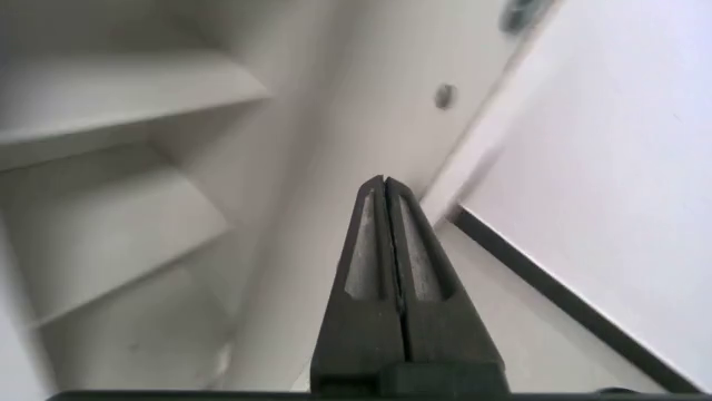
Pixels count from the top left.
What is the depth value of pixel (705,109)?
From the viewpoint of this photo, pixel (705,109) is 23.4 in away.
